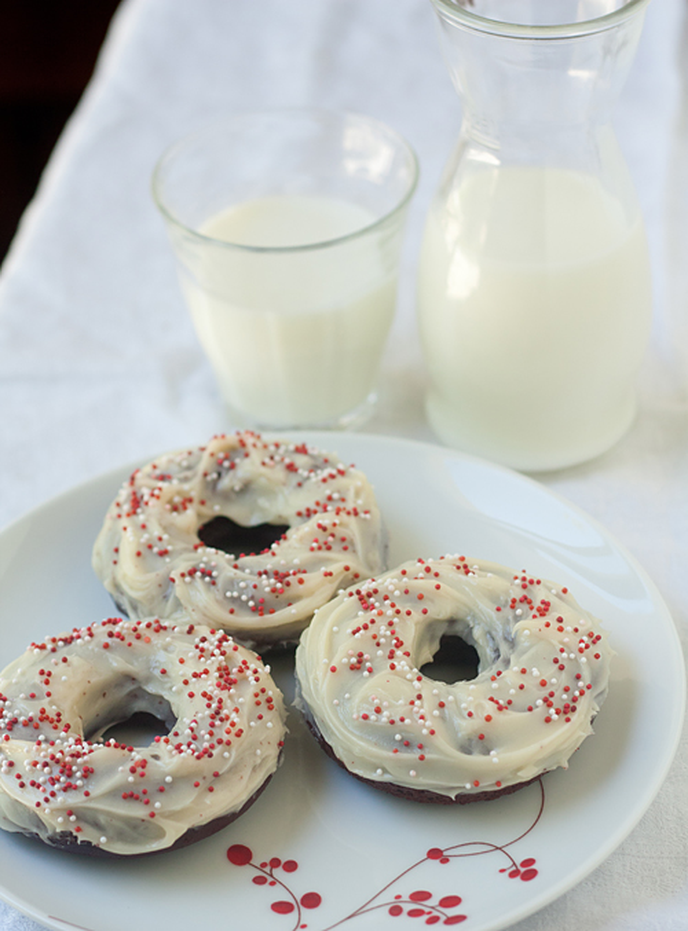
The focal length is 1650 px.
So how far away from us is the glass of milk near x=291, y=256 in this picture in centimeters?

51 cm

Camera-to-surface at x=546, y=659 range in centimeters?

43 cm

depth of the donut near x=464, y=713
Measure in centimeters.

42 cm

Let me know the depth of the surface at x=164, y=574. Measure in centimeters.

46 cm

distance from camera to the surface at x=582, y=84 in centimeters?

46 cm

